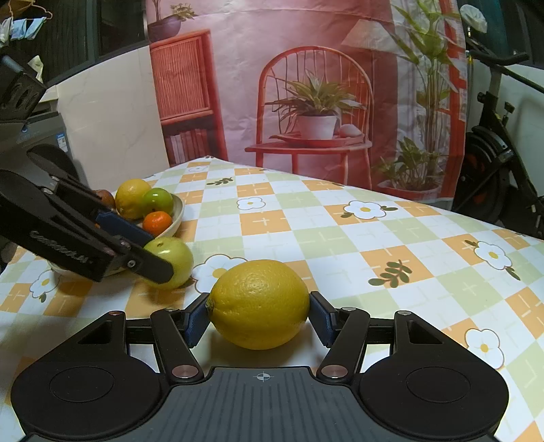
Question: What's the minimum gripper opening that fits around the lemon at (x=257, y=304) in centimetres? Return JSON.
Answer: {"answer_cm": 4.9}

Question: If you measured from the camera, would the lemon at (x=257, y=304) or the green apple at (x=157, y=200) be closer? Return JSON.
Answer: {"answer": "lemon"}

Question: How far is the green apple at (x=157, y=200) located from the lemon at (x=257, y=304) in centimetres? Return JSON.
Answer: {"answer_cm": 23.4}

